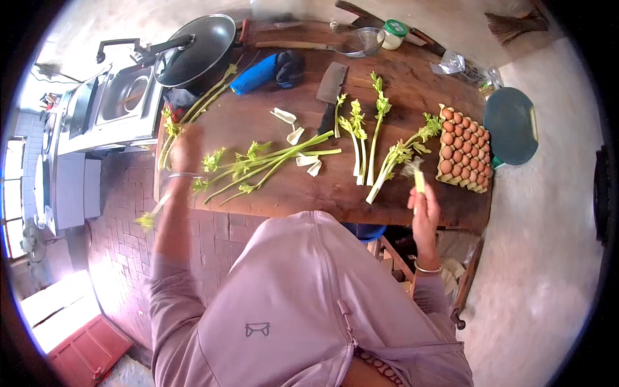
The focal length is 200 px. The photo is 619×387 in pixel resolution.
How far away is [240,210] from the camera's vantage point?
0.591m

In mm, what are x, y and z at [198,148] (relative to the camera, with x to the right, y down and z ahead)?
(-356, -158, 566)

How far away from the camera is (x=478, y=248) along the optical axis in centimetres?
64.3

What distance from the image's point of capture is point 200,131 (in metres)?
0.564

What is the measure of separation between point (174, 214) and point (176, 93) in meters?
0.557

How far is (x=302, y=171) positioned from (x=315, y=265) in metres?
0.356

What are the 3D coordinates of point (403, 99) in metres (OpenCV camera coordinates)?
(0.341, -0.342, 0.583)

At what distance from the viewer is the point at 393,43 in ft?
1.737

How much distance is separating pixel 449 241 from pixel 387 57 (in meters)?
0.774

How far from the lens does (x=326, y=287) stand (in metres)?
0.234

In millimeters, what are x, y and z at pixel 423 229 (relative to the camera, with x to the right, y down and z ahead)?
(206, 59, 305)

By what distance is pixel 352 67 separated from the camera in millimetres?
586

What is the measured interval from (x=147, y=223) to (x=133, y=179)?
1.463 metres

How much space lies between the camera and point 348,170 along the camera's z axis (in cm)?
58.6

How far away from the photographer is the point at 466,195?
25.02 inches

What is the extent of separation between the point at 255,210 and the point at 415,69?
80.9cm

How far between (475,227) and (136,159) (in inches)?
96.47

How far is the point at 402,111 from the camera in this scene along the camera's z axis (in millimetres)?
596
